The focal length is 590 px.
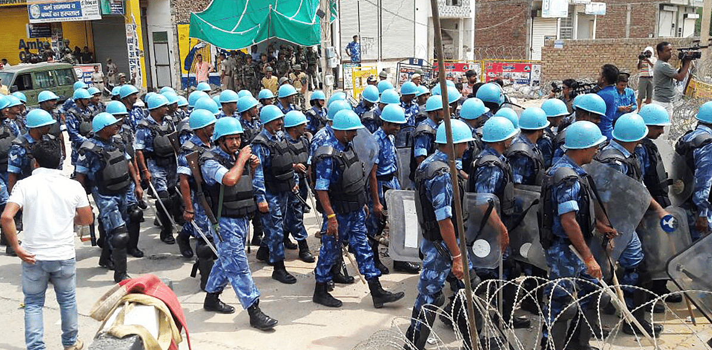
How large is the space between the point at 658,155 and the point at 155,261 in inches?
208

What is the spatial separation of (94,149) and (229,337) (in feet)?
7.83

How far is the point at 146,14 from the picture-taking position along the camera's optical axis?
77.2ft

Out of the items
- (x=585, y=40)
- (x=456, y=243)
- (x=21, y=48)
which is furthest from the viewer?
(x=21, y=48)

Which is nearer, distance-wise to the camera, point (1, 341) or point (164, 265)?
point (1, 341)

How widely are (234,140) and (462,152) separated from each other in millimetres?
1908

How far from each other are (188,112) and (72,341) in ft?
15.2

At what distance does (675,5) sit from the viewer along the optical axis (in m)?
36.6

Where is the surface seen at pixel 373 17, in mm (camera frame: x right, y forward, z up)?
(694, 23760, 6295)

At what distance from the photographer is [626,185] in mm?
4127

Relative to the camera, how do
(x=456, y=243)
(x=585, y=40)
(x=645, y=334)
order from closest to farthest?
1. (x=645, y=334)
2. (x=456, y=243)
3. (x=585, y=40)

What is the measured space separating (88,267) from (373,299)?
343 centimetres

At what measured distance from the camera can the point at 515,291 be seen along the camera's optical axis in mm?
5040

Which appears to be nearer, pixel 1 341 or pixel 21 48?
pixel 1 341

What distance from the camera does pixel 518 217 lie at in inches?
184

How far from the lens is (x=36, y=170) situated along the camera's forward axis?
4.27m

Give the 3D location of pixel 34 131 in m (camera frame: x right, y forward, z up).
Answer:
(-3.25, 6.02, 0.44)

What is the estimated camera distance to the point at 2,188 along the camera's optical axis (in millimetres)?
7380

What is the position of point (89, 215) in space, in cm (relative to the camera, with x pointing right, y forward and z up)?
(-199, 444, -30)

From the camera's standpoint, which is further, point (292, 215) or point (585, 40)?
point (585, 40)

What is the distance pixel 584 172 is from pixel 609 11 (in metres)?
37.5

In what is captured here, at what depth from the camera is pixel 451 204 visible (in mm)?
3991

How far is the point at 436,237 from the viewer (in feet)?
13.4
